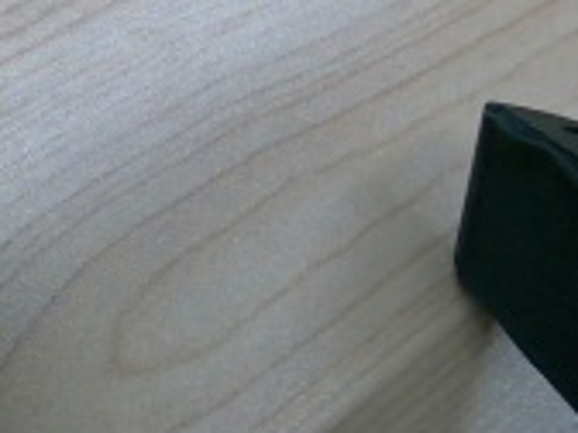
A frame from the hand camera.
Prompt: Along the viewing direction, how far away is the point at [32, 104] (centimetres)?
Response: 10.6 cm or so.

Prompt: Kindly provide the distance between the point at [276, 259] and the point at [307, 80]. Use centimetres.
Response: Estimated: 3.0 cm.

Prompt: Say the depth of the point at [307, 80]. Use centimetres.
Response: I'd say 11.7 cm.

Prompt: What's the distance from my viewpoint to the point at [276, 259] (centimetres)?
Response: The depth is 10.6 cm.

Prompt: For the point at [39, 135] and the point at [528, 39], whose distance to the camera is larger?
Response: Looks like the point at [528, 39].

